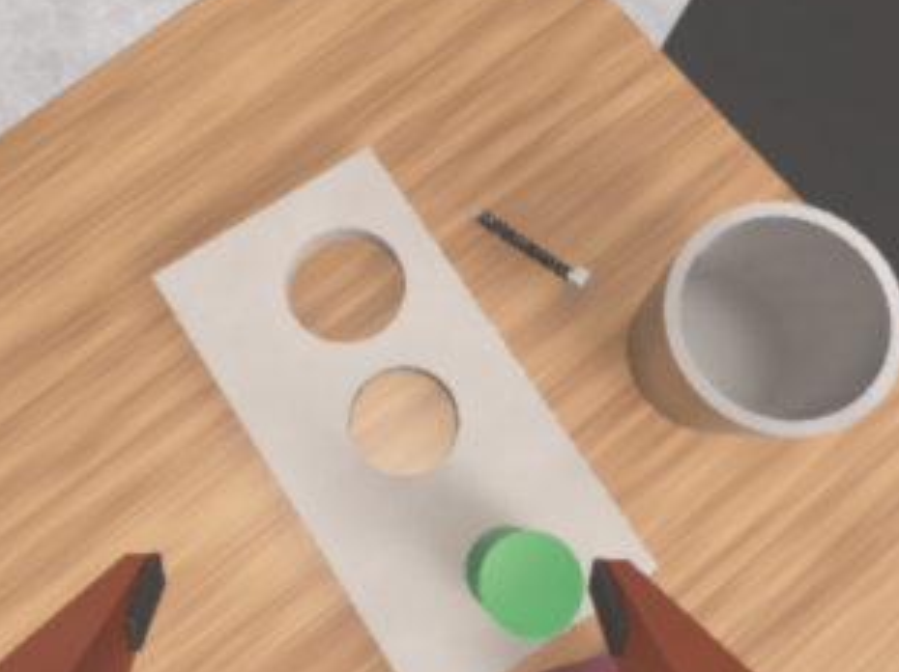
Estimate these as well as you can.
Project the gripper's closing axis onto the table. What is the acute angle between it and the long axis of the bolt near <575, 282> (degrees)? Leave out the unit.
35
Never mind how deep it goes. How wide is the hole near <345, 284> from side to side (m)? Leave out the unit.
0.04
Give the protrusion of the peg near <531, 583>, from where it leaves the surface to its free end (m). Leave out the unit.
0.03
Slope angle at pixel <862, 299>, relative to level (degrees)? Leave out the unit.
86
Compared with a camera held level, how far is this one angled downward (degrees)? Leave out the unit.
76
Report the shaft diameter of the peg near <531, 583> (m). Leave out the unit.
0.03
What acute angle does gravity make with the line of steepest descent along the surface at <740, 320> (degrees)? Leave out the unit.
90
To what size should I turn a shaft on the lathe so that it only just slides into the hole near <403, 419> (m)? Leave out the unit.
0.03
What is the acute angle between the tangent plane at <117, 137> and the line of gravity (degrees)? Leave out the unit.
90
